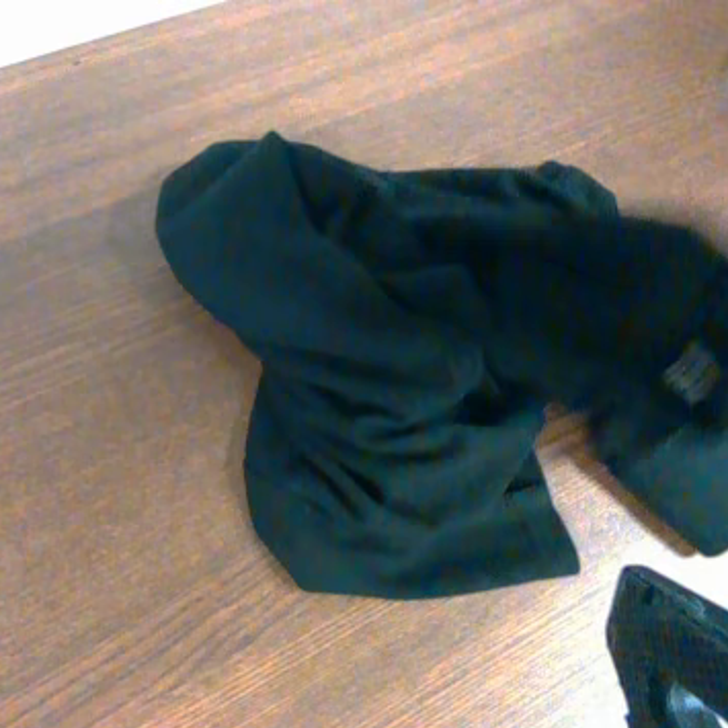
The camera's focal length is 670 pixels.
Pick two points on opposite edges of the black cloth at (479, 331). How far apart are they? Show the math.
Physical size ≈ 23.9 cm
Edges: (454, 171), (520, 582)
Size in pixels = √((520 − 454)² + (582 − 171)²) = 416 px
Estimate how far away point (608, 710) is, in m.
0.320
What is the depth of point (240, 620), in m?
0.325
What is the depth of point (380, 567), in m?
0.326
